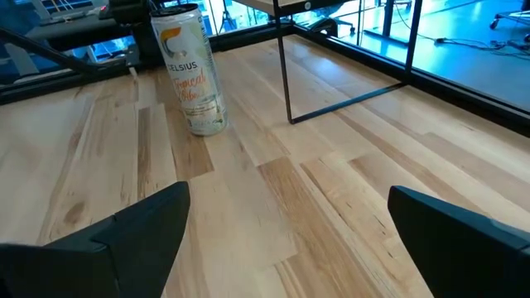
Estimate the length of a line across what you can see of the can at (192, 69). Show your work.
Real size ≈ 5.5 cm
Opposite edges: (171, 76), (214, 62)
Size in the image = √((214 - 171)² + (76 - 62)²) = 45 px
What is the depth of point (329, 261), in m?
0.21
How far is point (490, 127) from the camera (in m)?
0.31
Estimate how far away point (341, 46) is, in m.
0.55
